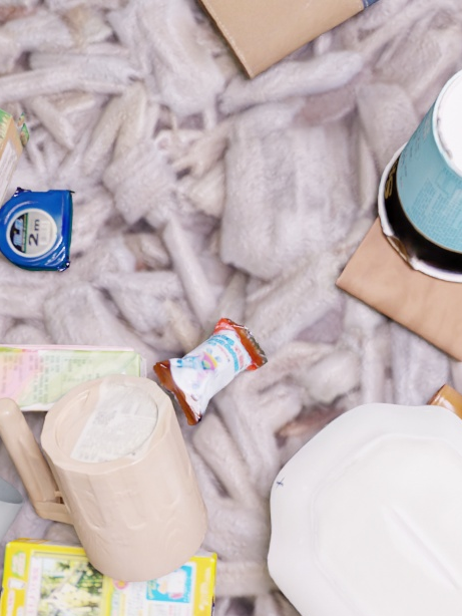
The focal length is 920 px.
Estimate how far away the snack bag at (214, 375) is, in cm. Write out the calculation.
Edges: (172, 396), (254, 338)
Physical size ≈ 6.5 cm
Size in pixels = √((254 - 172)² + (396 - 338)²) = 100 px
Depth = focal length · physical size / size in pixels = 920 · 6.5 / 100 = 59.8 cm
